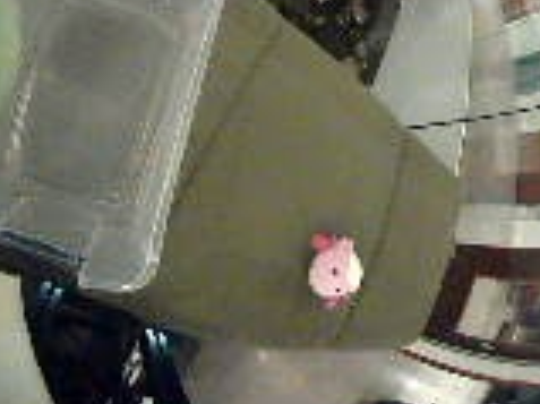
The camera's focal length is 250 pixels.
* **camera range to the spot at pixel (507, 25):** 183.1 cm.
* **more distant: the spot at pixel (110, 62) or the spot at pixel (253, 83):** The spot at pixel (253, 83).
* **spatial distance the spot at pixel (110, 62) to the spot at pixel (242, 5):** 31.9 cm.
* **distance from camera to the spot at pixel (93, 120):** 37.4 cm.
